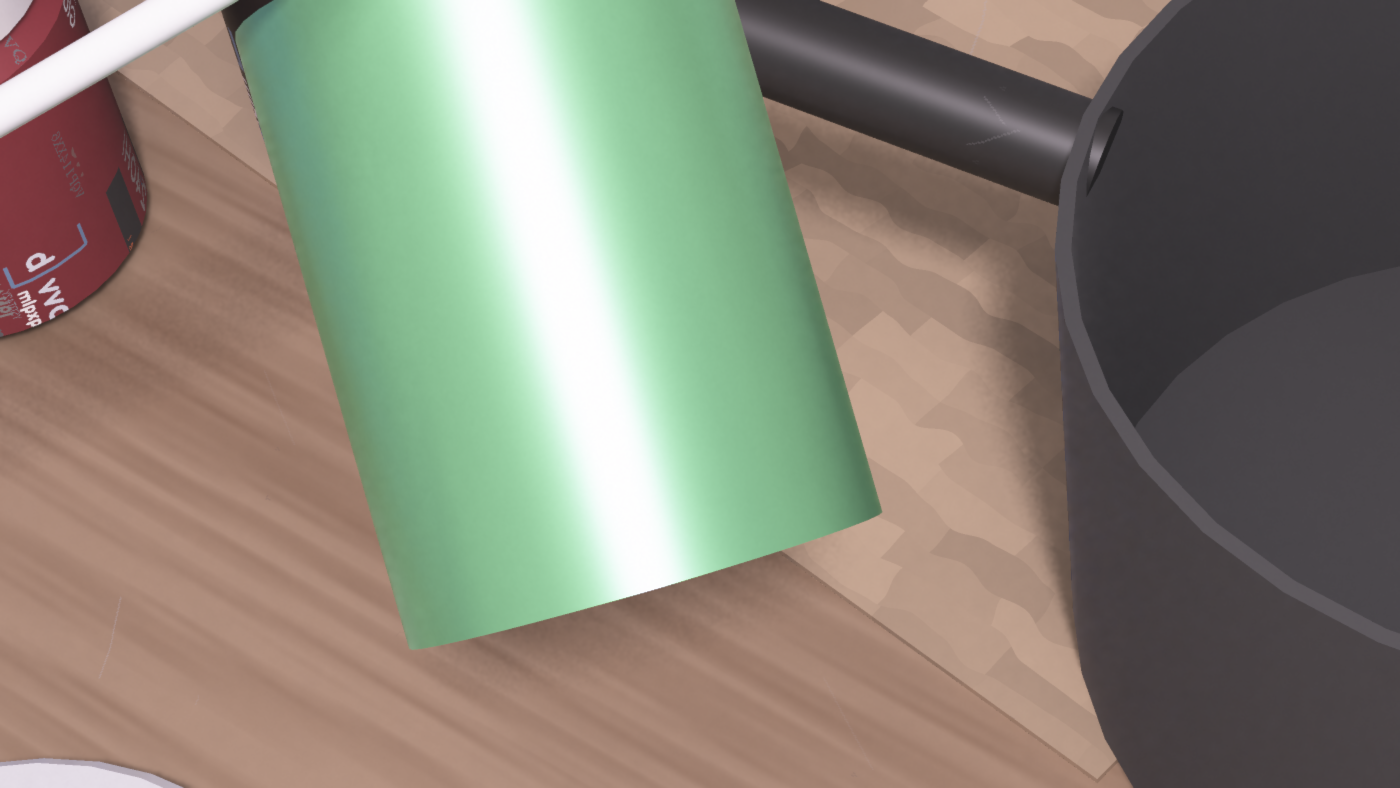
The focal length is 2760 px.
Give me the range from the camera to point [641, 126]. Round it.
approx. 37 centimetres
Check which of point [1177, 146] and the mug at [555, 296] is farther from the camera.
point [1177, 146]
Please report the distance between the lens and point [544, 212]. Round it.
approx. 37 centimetres
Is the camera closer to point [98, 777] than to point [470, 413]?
no
